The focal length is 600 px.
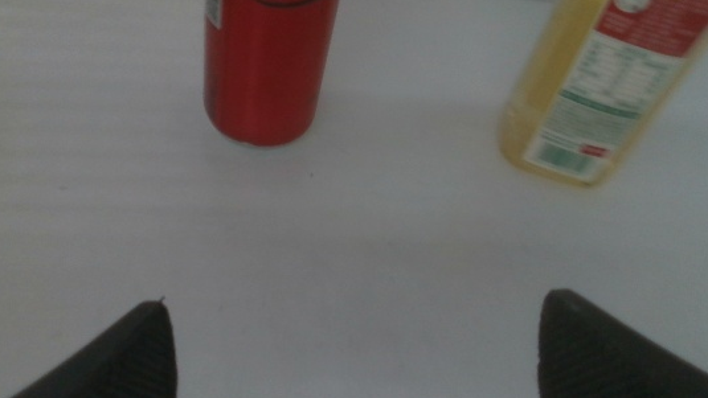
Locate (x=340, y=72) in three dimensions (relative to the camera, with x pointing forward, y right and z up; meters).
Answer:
(0.374, -0.008, 0.080)

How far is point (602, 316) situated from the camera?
0.342 feet

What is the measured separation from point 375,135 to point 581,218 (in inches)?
4.81

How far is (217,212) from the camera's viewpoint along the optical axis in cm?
28.2

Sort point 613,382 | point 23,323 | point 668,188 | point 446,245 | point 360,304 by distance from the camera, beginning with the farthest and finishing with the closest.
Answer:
1. point 668,188
2. point 446,245
3. point 360,304
4. point 23,323
5. point 613,382

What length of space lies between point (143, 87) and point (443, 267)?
18.8cm

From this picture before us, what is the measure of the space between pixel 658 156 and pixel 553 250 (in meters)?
0.121

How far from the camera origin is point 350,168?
1.055ft

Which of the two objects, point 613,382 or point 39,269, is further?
point 39,269

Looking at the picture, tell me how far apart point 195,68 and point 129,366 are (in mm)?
275

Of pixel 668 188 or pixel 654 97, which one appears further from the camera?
pixel 668 188

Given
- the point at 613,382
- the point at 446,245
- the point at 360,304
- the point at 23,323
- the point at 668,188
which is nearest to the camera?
the point at 613,382

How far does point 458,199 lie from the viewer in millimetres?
325

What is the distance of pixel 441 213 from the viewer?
318 mm

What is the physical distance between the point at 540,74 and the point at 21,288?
0.808 feet

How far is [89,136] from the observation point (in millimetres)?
295

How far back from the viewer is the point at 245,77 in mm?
267

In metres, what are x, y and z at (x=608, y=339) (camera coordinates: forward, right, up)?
(0.096, 0.040, -0.022)

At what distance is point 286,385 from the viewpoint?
0.235m

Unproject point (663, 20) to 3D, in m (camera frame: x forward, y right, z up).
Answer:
(0.242, 0.123, 0.071)

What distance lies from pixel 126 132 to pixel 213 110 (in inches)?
1.83

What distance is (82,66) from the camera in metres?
0.327

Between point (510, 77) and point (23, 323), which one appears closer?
point (23, 323)
